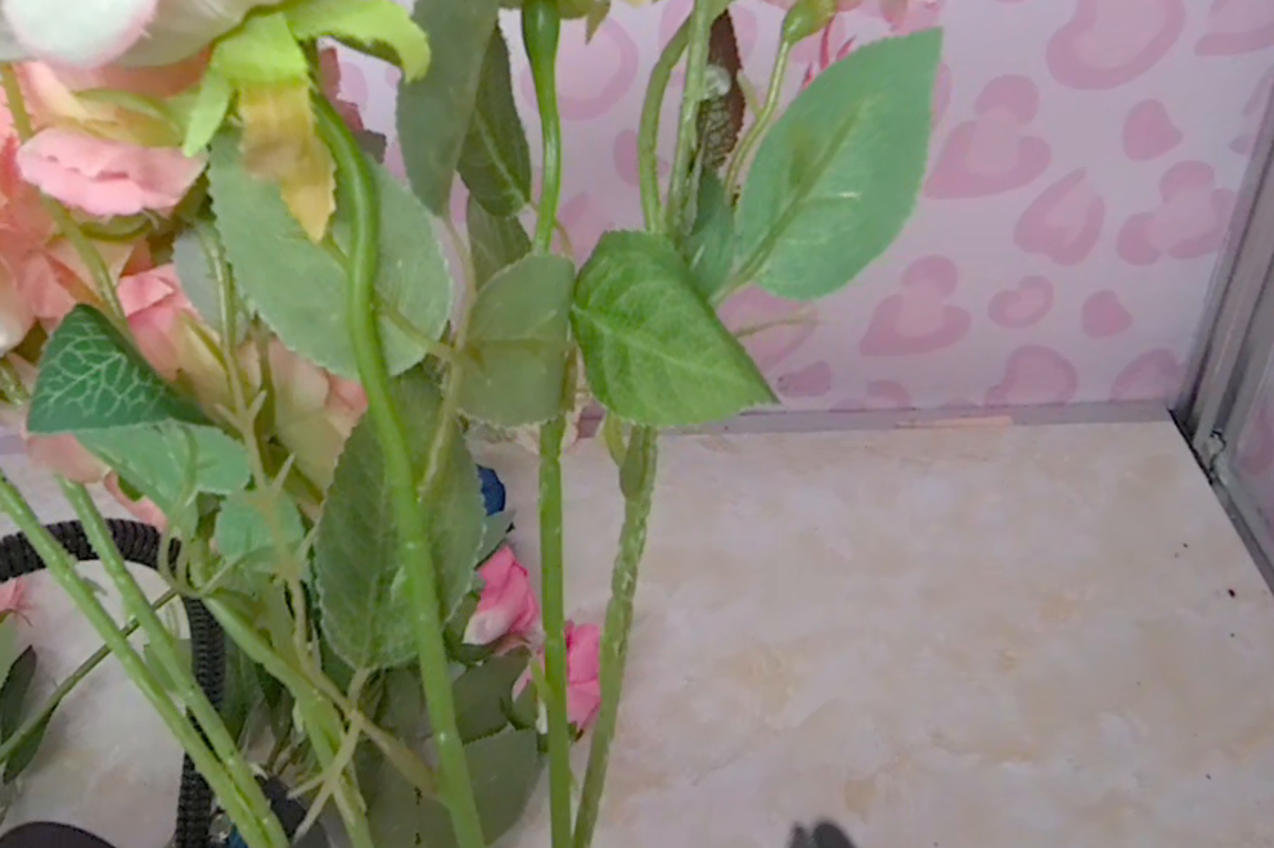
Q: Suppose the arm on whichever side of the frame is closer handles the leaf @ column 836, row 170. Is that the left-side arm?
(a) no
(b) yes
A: (a) no
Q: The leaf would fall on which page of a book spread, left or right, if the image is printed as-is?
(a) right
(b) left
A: (a) right
